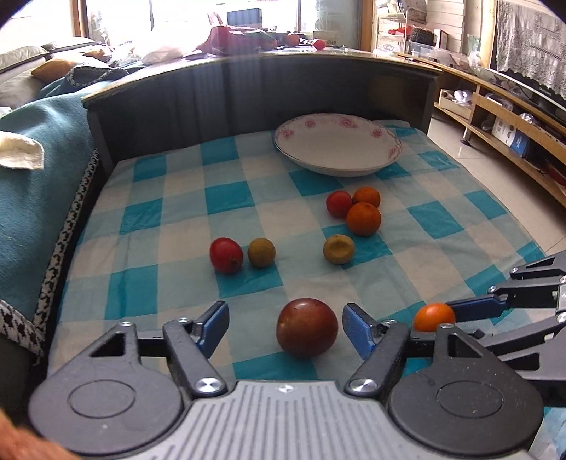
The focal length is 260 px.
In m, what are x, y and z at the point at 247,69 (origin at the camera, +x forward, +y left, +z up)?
(0.310, 0.052, 0.248)

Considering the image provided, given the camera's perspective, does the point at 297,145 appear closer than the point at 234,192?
No

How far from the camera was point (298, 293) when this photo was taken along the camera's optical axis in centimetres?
21.2

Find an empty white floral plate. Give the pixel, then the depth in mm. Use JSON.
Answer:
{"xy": [338, 145], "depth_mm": 364}

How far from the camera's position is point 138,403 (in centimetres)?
4.8

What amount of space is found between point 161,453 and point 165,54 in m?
1.03

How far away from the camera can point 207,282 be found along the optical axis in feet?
0.72

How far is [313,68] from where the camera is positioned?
1.084 feet

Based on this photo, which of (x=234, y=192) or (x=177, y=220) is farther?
(x=234, y=192)

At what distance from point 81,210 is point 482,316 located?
43.5 cm

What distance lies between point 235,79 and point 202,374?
0.38 m

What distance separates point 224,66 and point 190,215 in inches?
8.50

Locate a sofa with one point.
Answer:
(38, 203)

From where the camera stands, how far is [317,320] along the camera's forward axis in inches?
6.29

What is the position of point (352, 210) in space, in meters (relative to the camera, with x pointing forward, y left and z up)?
(0.245, -0.065, 0.033)

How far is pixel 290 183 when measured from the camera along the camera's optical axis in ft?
1.04

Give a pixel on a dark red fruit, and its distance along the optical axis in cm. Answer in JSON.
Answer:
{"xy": [307, 326], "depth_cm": 15.7}

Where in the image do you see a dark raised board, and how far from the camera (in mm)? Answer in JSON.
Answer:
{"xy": [247, 92], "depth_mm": 339}

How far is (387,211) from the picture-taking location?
276 millimetres

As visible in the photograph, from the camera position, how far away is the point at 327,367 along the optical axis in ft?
0.55
